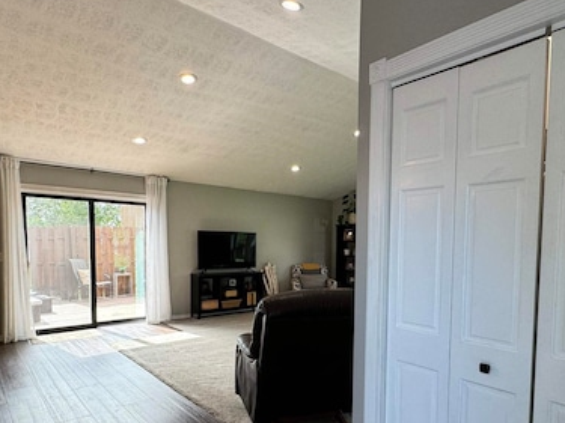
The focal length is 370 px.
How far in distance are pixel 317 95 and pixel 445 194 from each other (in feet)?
13.1

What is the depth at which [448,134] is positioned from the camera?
1.52m

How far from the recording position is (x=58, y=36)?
12.4ft

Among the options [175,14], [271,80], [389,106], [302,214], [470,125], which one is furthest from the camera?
[302,214]

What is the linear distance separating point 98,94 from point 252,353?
345cm

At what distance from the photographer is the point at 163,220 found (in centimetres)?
693

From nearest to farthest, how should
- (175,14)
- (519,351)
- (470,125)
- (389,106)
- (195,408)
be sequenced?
1. (519,351)
2. (470,125)
3. (389,106)
4. (195,408)
5. (175,14)

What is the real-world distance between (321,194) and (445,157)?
7.83 metres

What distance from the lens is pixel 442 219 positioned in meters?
1.50

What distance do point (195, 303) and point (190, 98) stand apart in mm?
3864

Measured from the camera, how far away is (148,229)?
22.3 feet

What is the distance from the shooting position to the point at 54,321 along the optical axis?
20.0 feet

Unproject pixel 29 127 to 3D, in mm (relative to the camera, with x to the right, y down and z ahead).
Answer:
(-2992, -934, 5044)

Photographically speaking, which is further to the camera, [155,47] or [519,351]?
[155,47]

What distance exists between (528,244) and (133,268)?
6.78 m

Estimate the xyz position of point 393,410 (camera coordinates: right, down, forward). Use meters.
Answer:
(0.53, 0.94, 1.59)

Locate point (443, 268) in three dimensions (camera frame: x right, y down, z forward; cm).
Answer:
(67, 24, 147)

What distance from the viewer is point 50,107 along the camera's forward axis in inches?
185

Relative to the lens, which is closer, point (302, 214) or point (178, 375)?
point (178, 375)

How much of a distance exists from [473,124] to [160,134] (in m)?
4.84

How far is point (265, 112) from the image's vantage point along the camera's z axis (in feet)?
17.7

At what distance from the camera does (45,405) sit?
3171 millimetres

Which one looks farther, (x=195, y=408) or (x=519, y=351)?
(x=195, y=408)
